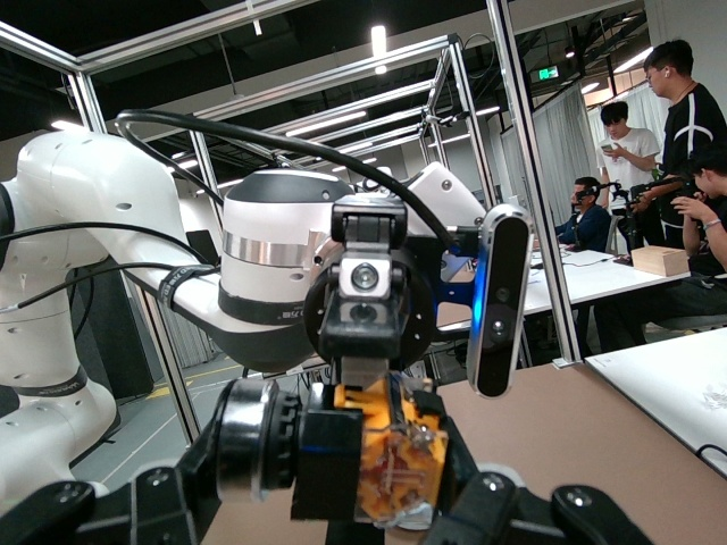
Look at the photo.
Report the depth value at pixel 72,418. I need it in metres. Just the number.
0.661

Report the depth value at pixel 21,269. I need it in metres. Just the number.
0.477

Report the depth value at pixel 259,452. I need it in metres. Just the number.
0.119

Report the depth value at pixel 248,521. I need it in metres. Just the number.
0.897

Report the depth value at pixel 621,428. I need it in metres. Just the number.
0.896

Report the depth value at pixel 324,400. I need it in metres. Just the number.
0.129

